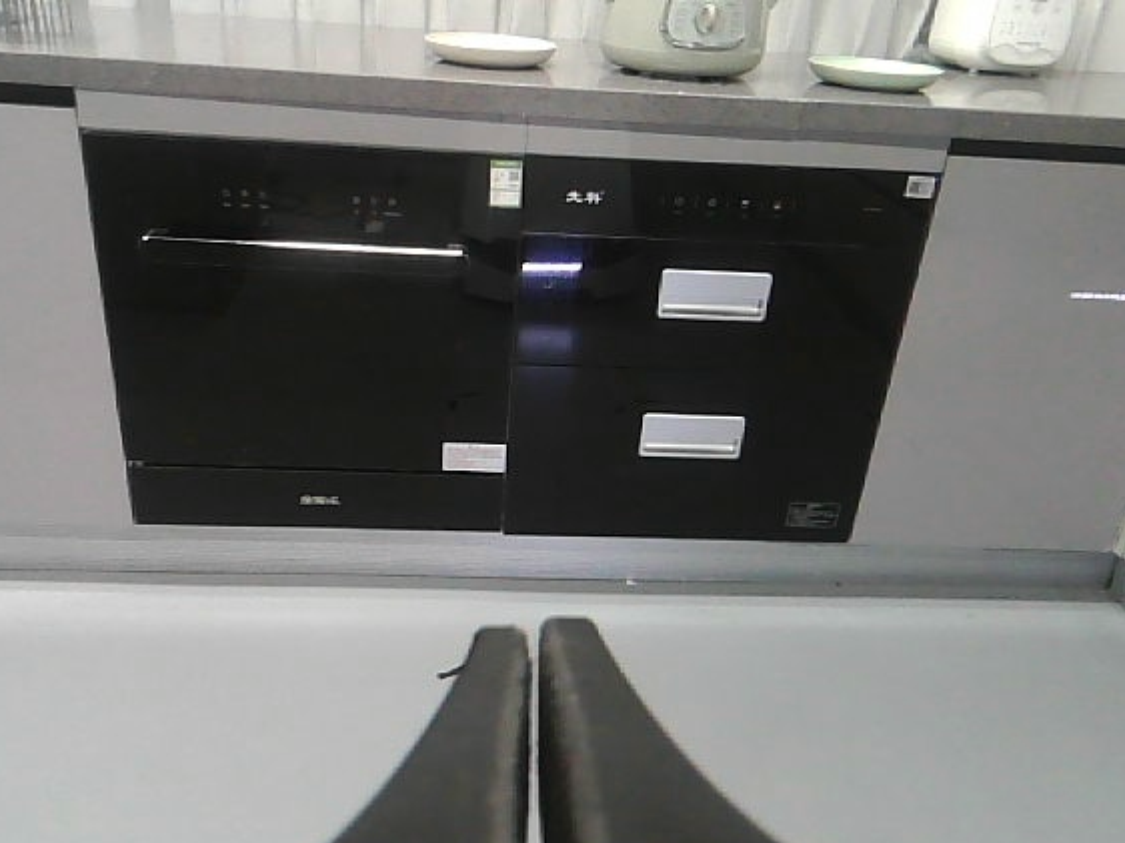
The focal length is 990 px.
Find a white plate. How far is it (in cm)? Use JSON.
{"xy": [863, 75], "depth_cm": 141.9}
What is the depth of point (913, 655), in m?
1.58
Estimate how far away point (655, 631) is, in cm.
160.1
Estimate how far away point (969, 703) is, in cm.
148.4
